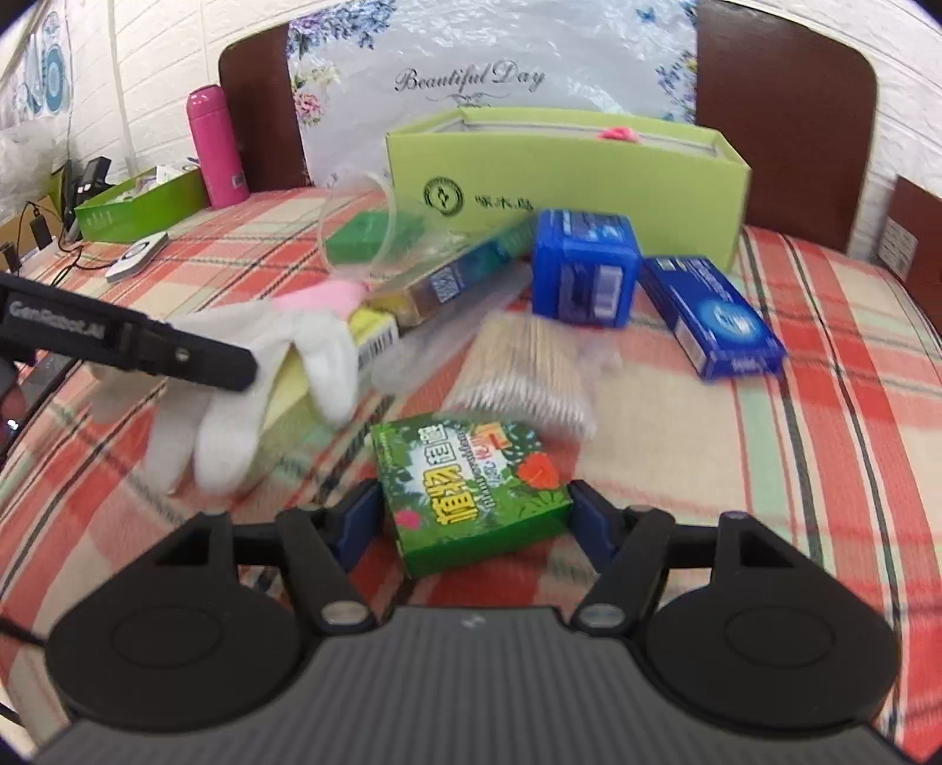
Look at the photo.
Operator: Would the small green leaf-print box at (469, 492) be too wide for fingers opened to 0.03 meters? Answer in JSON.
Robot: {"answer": true}
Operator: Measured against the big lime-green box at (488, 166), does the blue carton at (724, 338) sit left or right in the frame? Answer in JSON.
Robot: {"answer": "right"}
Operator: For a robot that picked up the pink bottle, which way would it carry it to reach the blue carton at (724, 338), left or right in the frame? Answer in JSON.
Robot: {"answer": "right"}
